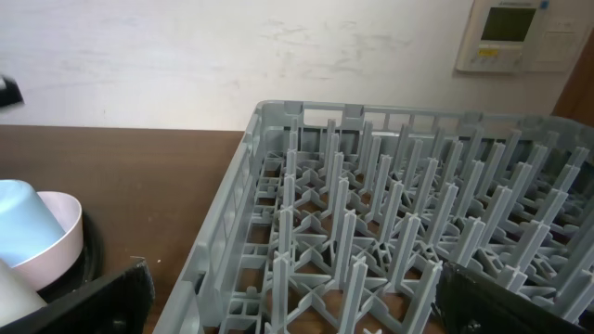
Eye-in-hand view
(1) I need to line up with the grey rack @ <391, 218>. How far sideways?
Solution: right by 3.9 inches
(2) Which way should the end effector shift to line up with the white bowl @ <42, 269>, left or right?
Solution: left
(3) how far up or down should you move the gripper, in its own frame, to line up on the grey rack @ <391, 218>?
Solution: down by 4.3 inches
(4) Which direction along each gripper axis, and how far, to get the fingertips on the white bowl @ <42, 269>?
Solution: left by 8.8 inches, down by 4.8 inches, forward by 5.0 inches
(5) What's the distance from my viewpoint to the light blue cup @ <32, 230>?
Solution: 10.3 inches
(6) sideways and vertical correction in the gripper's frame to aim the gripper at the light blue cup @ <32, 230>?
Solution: left by 9.1 inches, down by 3.5 inches
